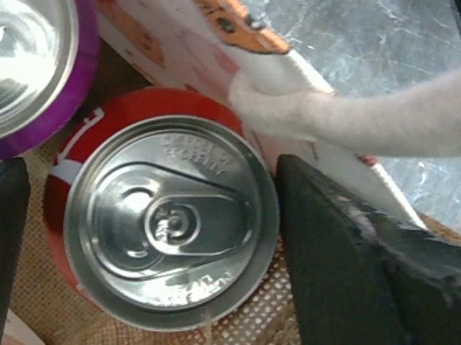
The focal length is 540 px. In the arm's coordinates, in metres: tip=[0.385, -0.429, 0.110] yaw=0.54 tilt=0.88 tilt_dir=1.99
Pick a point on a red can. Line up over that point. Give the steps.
Red can: pixel (163, 214)
Where the gripper would land: (149, 166)
Gap right in the picture ≈ 0.000 m
Gap up in the picture ≈ -0.007 m
Picture right, in the arm's axes = (cos(yaw), sin(yaw)) = (cos(0.54), sin(0.54)) = (0.858, 0.514)
Picture up, in the arm's axes = (-sin(yaw), cos(yaw)) = (-0.514, 0.858)
Move = gap right × picture right + gap up × picture up = 0.000 × (0.858, 0.514) + (-0.007) × (-0.514, 0.858) = (0.004, -0.006) m
New position = tip + move = (0.385, -0.429) + (0.004, -0.006) = (0.389, -0.435) m
Length of the move = √(0.004² + (-0.006)²) = 0.007 m
Lined up before the move (within 0.02 m)? 0.007 < 0.02, so yes
